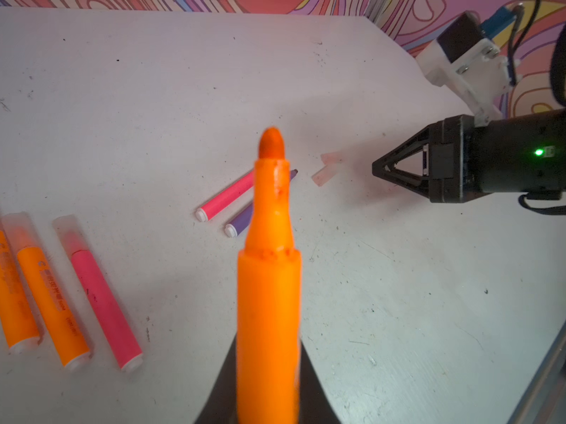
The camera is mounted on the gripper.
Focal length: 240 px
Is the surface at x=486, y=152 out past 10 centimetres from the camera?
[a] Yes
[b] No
a
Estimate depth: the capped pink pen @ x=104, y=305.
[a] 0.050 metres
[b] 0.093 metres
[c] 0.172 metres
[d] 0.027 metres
c
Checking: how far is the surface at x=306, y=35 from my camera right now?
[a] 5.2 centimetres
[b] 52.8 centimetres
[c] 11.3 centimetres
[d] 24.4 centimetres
b
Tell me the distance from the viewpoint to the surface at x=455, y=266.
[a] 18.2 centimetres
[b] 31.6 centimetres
b
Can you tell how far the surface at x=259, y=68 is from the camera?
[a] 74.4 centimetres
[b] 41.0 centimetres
b
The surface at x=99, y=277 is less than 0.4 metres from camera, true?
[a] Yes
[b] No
a
